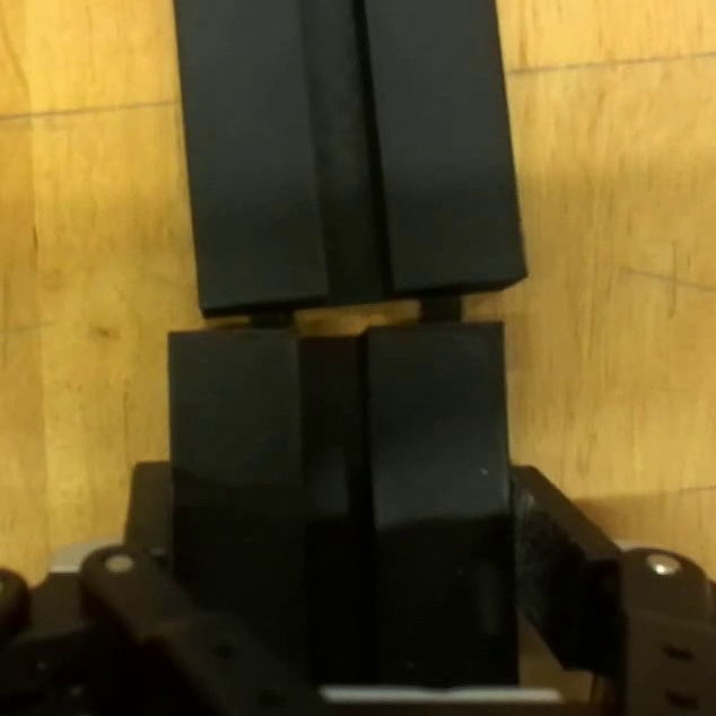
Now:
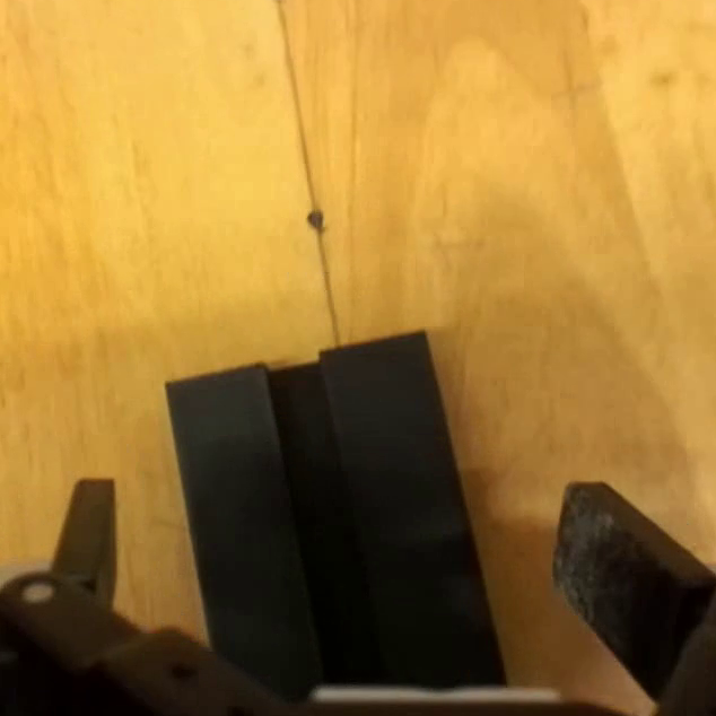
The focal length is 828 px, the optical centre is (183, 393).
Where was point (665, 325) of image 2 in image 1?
hidden
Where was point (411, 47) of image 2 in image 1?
out of view
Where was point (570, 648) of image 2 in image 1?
out of view
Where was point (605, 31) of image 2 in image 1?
[54, 262]
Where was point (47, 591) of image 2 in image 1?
on the gripper
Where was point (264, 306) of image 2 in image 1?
out of view
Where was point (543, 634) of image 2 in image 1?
out of view
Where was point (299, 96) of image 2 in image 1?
out of view
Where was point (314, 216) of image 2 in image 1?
out of view
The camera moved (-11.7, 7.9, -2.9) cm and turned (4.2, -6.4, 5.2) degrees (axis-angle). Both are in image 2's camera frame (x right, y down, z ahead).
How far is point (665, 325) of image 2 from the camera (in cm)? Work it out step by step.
Match in image 1: hidden, so can't triangulate
Depth by eye ≈ 19.8 cm
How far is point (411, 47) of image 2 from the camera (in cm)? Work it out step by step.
Match in image 1: out of view, so can't triangulate
Depth by eye ≈ 22.0 cm
